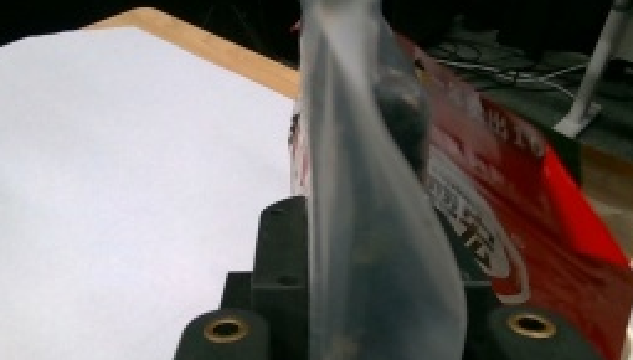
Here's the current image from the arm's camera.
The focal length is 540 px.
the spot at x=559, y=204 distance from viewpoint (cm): 12.9
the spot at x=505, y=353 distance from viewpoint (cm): 6.8
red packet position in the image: x=522, y=229
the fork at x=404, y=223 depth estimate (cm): not found
